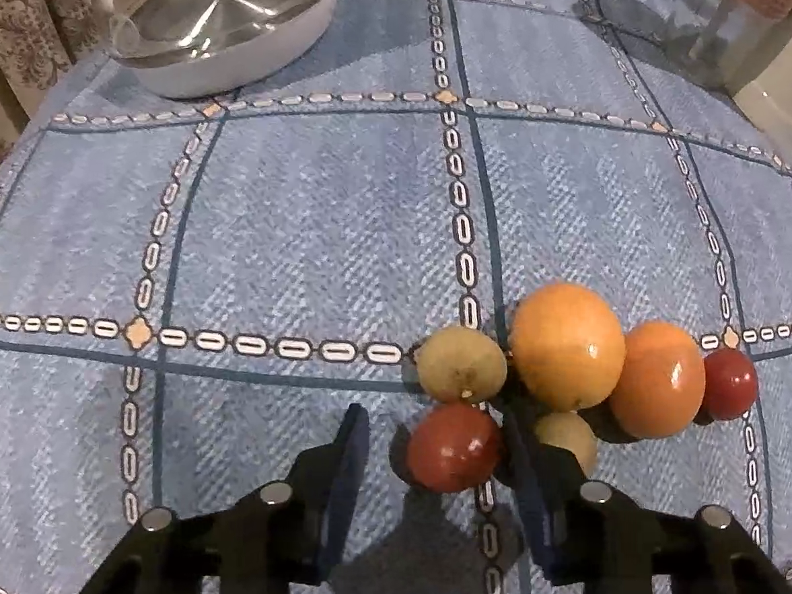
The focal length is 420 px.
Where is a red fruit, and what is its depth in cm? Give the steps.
Pixel: (456, 445)
Opposite edges: (415, 430), (494, 469)
Apparent span = √((494 − 415)² + (469 − 430)²) = 88 px
Physical span ≈ 2.6 cm
Depth = focal length × physical span / apparent span = 420 × 2.6 / 88 = 12.4 cm
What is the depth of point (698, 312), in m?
0.160
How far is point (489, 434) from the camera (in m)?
0.116
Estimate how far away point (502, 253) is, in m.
0.157
